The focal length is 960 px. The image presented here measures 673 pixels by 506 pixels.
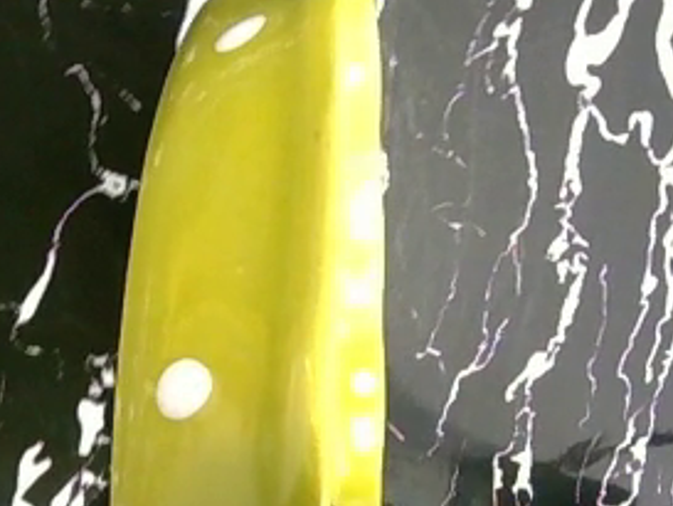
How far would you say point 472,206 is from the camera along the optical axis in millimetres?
296

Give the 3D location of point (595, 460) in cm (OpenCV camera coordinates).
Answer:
(9.7, 7.9, 36.7)

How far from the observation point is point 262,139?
107 millimetres

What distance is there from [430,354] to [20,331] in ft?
0.43

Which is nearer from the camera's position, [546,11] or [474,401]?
[546,11]

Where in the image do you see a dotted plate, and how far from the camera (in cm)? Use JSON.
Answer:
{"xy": [245, 403], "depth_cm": 9.7}

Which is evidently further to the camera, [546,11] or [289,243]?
[546,11]

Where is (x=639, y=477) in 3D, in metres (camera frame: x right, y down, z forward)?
(0.120, 0.090, 0.387)

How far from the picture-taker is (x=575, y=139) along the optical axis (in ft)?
1.04

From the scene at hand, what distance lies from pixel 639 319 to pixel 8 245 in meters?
0.23

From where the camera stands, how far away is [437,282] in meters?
0.29

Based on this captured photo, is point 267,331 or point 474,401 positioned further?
point 474,401

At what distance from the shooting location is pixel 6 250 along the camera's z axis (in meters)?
0.21

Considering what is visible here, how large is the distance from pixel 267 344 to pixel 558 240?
238 millimetres

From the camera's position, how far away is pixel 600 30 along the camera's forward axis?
31.0 centimetres

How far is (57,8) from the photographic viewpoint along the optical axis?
20.9cm

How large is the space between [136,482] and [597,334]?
0.894 ft

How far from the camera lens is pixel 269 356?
0.10 metres
